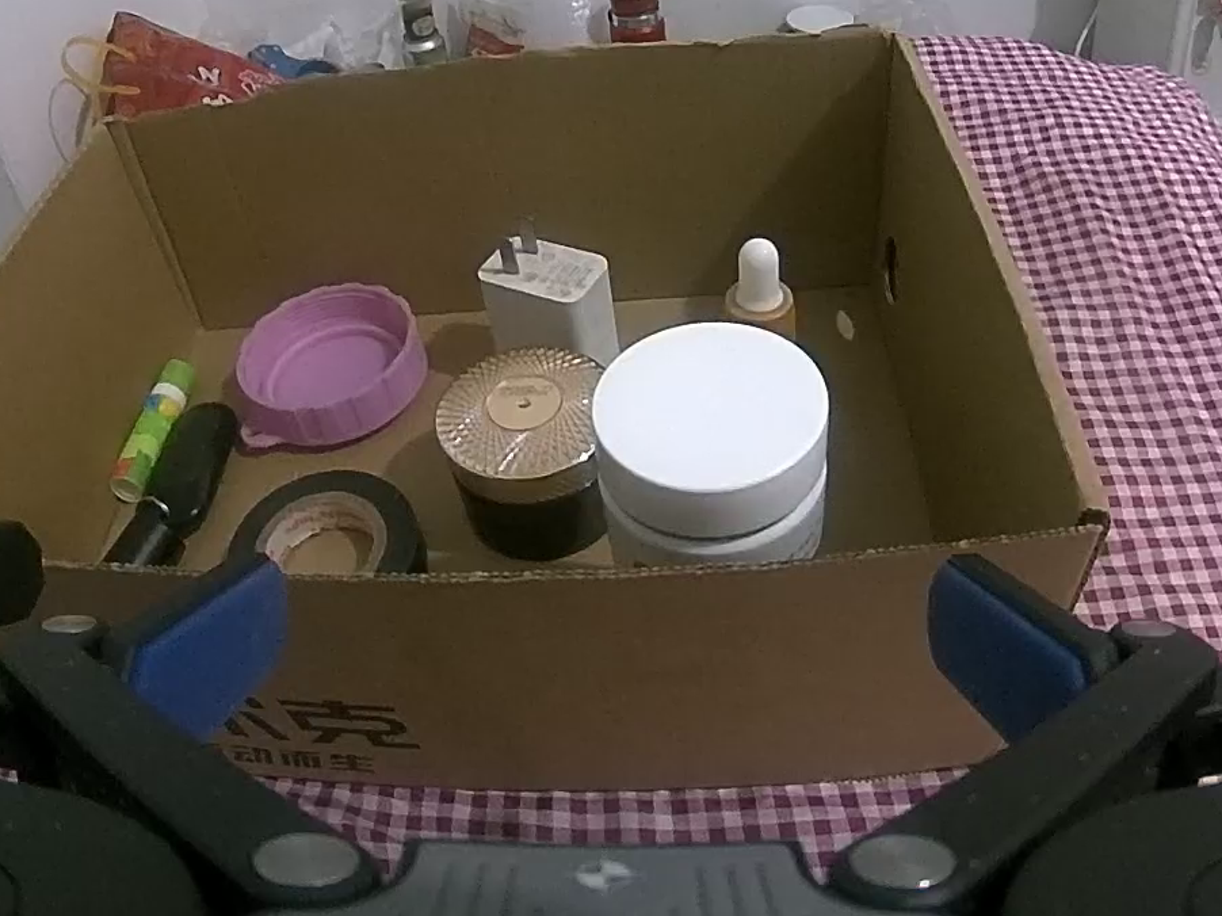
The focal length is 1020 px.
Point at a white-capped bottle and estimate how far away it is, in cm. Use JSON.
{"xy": [714, 443], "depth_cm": 19.1}
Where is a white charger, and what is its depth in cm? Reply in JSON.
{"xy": [548, 301], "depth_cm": 31.6}
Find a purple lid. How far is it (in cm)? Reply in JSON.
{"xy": [328, 382], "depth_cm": 35.0}
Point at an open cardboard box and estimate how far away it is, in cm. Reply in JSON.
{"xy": [673, 664], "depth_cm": 20.8}
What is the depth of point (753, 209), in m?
0.368
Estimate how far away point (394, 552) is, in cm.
28.5
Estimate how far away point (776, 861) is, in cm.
6.0
